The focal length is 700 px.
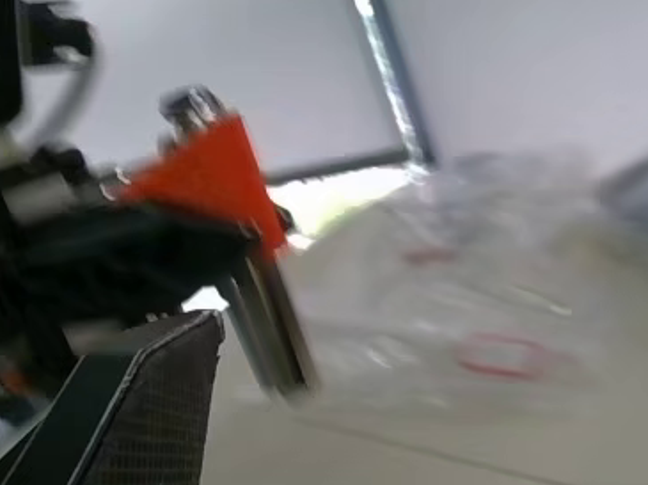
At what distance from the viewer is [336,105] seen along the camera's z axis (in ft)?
3.416

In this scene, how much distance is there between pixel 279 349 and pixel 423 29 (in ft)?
2.783

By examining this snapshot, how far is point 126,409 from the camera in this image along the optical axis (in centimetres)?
7.0

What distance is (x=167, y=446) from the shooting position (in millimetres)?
78

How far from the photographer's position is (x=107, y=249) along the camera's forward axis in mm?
160

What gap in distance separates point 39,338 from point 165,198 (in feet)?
0.168

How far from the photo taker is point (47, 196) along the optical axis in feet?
0.588

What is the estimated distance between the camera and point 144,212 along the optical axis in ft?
0.507

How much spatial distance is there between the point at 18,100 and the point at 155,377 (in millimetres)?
145

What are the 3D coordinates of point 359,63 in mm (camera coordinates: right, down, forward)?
(51, -245, 987)

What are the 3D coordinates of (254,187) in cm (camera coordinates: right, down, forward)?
(-1.4, -1.1, 14.7)

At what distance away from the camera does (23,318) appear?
172 millimetres

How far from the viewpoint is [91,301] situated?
0.554ft

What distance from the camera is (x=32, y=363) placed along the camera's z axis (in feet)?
0.563

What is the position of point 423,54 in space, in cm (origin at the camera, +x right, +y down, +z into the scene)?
(13.4, -24.9, 95.0)
